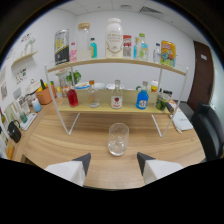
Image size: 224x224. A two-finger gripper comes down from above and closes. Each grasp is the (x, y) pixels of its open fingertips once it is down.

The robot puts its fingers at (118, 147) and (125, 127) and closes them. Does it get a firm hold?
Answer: No

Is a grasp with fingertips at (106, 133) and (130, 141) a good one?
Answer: Yes

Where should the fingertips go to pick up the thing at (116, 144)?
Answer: [[106, 134], [131, 136]]

